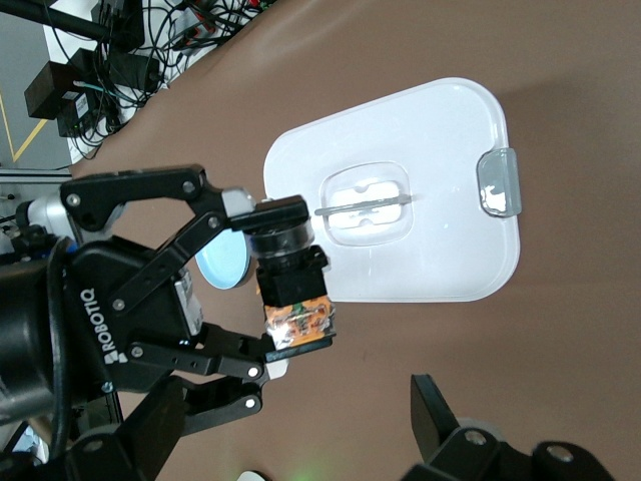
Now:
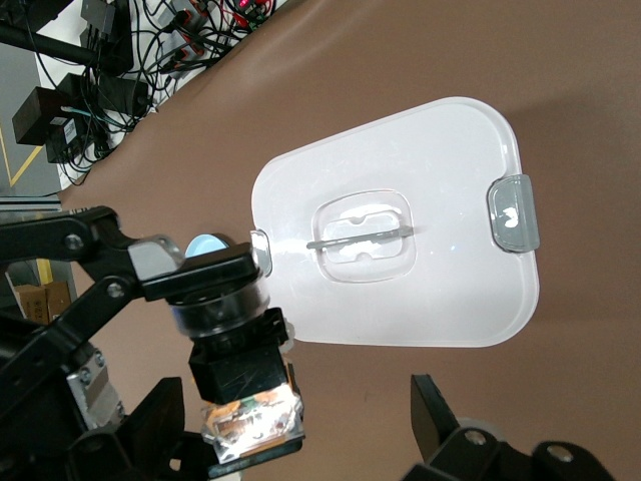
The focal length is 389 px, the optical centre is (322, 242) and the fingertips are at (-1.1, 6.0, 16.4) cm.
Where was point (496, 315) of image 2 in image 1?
[480, 272]
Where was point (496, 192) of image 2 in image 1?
[484, 164]
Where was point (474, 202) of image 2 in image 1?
[465, 173]
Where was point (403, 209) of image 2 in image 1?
[402, 179]
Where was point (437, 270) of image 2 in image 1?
[431, 233]
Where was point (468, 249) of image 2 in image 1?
[458, 214]
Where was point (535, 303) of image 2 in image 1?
[515, 261]
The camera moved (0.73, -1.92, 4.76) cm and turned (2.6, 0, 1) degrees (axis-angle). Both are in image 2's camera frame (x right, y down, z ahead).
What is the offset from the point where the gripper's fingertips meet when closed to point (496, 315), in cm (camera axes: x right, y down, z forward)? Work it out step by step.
Match in image 1: (480, 272)
Lens distortion: small
Corrected for the turn = (480, 272) rotated by (-2.6, 0, -1) degrees = (481, 287)
Parallax in y = 287 − 315 = -28 px
Pixels from centre = 287 − 242 = 45 px
Depth = (focal length × move down − pixels from centre × move ahead) / parallax = (389 × (-1.92) − 45 × 4.76) / (-28) = (-746.88 − 214.2) / (-28) = -961.08 / (-28) = 34.3 cm
Right of the camera = (x − centre x) × depth / focal length = (496 − 322) × 34.3 / 389 = 15.3 cm
Down from the camera = (y − centre y) × depth / focal length = (315 − 242) × 34.3 / 389 = 6.4 cm
From the fingertips = (right, down, depth) − fingertips = (15.3, 6.4, 34.3) − (-1.1, 6.0, 16.4) = (16.4, 0.4, 17.9) cm
Between the fingers? no
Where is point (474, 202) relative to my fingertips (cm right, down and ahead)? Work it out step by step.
Match in image 1: (465, 173)
Lens distortion: small, but the parallax is too slight for a reliable depth
Estimated depth ≈ 34.9 cm
Right of the camera = (x − centre x) × depth / focal length = (474 − 322) × 34.9 / 389 = 13.6 cm
Down from the camera = (y − centre y) × depth / focal length = (202 − 242) × 34.9 / 389 = -3.6 cm
From the fingertips = (right, down, depth) − fingertips = (13.6, -3.6, 34.9) − (-1.1, 6.0, 16.4) = (14.7, -9.6, 18.5) cm
Between the fingers? no
